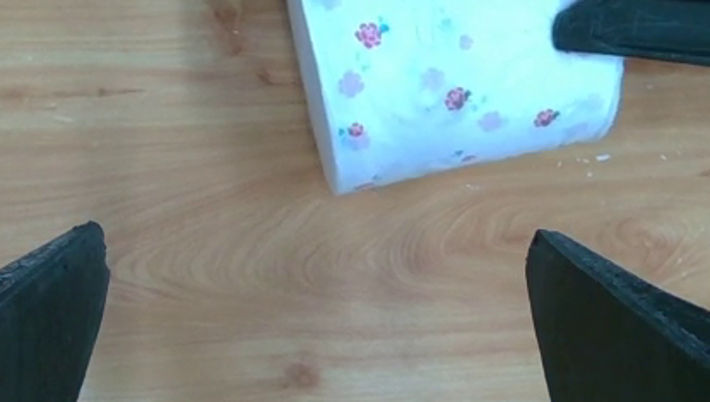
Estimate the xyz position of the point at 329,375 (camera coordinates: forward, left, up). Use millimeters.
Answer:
(343, 12, -79)

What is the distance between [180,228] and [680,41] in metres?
0.22

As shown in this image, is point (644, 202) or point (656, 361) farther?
point (644, 202)

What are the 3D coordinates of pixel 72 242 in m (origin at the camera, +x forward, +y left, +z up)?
(0.129, 0.050, -0.007)

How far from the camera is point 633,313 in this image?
0.10 m

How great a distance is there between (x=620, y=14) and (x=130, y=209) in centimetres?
21.8

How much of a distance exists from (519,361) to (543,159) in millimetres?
104

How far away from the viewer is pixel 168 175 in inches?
13.22

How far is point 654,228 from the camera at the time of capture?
404 millimetres

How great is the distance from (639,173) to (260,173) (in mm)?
207

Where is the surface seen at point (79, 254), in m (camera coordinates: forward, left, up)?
(0.129, 0.049, -0.009)

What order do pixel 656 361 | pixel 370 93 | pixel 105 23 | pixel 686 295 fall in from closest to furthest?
pixel 656 361 < pixel 370 93 < pixel 105 23 < pixel 686 295

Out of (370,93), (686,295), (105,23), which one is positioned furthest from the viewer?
(686,295)

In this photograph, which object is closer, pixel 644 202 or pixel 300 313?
pixel 300 313

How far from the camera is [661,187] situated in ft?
1.34

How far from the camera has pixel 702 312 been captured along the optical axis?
0.10 m

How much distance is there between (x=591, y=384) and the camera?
0.390 ft

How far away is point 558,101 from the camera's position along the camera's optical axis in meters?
0.28

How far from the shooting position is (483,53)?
26.8 cm

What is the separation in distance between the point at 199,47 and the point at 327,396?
174mm

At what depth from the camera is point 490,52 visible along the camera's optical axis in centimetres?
26.8
